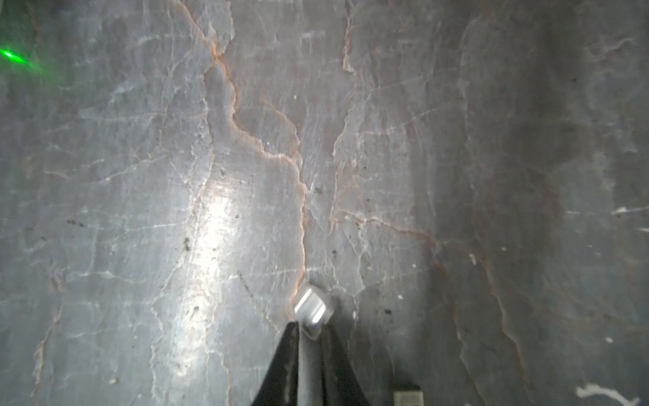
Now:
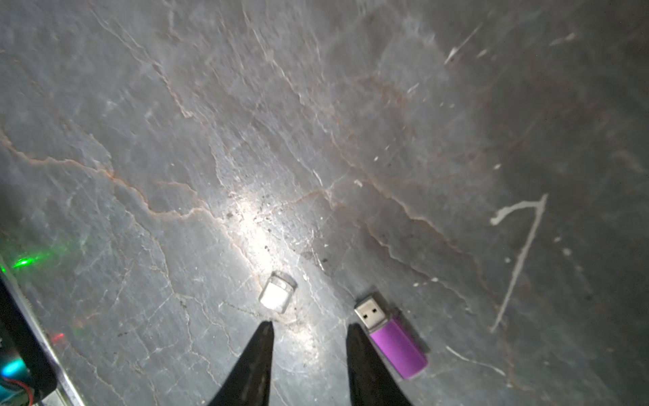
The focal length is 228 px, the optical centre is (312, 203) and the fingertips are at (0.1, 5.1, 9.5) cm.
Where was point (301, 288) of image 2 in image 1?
[342, 324]
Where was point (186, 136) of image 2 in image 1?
[330, 84]
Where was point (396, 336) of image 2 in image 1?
out of view
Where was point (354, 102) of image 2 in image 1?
[514, 183]
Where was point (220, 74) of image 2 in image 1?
[406, 61]
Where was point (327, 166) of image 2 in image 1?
[452, 220]
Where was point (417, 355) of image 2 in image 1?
out of view
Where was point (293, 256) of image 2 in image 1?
[357, 283]
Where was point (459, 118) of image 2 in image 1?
[598, 269]
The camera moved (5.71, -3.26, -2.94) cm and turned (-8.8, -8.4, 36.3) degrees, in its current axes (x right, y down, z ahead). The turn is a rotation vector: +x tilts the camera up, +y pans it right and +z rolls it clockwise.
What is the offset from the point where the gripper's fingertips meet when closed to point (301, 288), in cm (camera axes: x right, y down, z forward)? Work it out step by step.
In image 1: (342, 324)
Lens distortion: small
Corrected for the turn = (342, 324) rotated by (8.8, 8.4, -36.3) degrees = (428, 239)
Disparity in x = 428 - 301 = 127 px
Pixels from centre = 428 - 312 = 116 px
Depth = (focal length · move right - pixels from centre · move ahead) / disparity = (228 · 5.71 - 116 · (-2.94)) / 127 = (1301.88 - (-341.04)) / 127 = 1642.92 / 127 = 12.9 cm
Right of the camera ≈ -0.6 cm
Down from the camera ≈ 4.5 cm
From the fingertips = (right, down, depth) - fingertips = (-0.6, 4.5, 12.9) - (0.1, 5.1, 9.5) = (-0.7, -0.6, 3.4) cm
Between the fingers? no
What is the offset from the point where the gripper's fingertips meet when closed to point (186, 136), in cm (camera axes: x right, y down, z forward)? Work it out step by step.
In image 1: (330, 84)
Lens distortion: small
Corrected for the turn = (330, 84) rotated by (8.8, 8.4, -36.3) degrees = (272, 41)
Disparity in y = 41 - 136 = -95 px
Pixels from centre = 41 - 203 = -162 px
Depth = (focal length · move down - pixels from centre · move ahead) / disparity = (228 · (-3.26) - (-162) · (-2.94)) / (-95) = (-743.28 - 476.28) / (-95) = -1219.56 / (-95) = 12.8 cm
Right of the camera ≈ -7.1 cm
Down from the camera ≈ -3.5 cm
From the fingertips = (right, down, depth) - fingertips = (-7.1, -3.5, 12.8) - (0.1, 5.1, 9.5) = (-7.2, -8.6, 3.3) cm
Between the fingers? no
